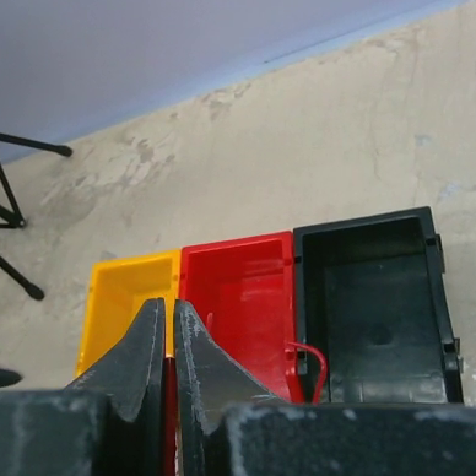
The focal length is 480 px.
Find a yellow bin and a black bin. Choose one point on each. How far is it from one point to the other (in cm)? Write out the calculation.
Yellow bin: pixel (123, 282), depth ≈ 58.7 cm
Black bin: pixel (371, 299), depth ≈ 47.4 cm
Difference across the image ≈ 25.6 cm
Depth difference = 58.7 - 47.4 = 11.3 cm
Distance = √(difference across the image² + depth difference²) = √(25.6² + 11.3²) = 28.0 cm
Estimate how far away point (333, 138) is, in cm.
57.7
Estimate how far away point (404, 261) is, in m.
0.472
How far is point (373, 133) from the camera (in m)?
0.552
